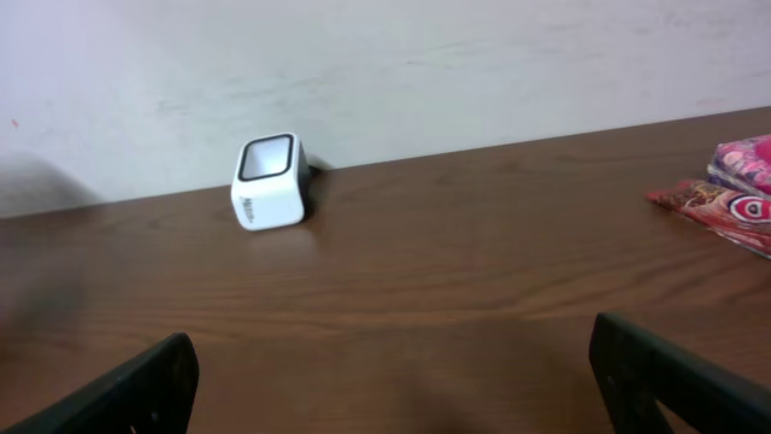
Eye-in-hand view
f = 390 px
From the end effector fingertips to the snack packet at x=731, y=211 it is 15.0in.
